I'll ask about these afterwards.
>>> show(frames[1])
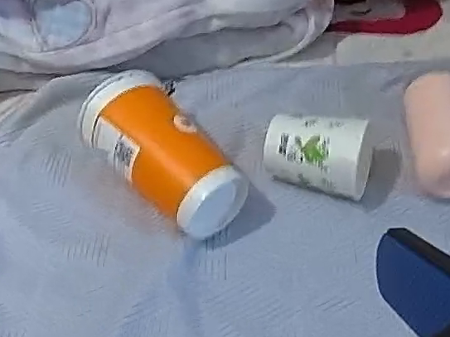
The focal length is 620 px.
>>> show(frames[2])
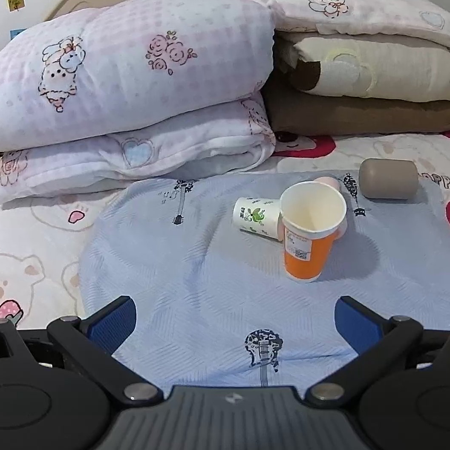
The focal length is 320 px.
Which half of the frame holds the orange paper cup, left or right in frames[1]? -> left
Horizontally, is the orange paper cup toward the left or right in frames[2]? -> right
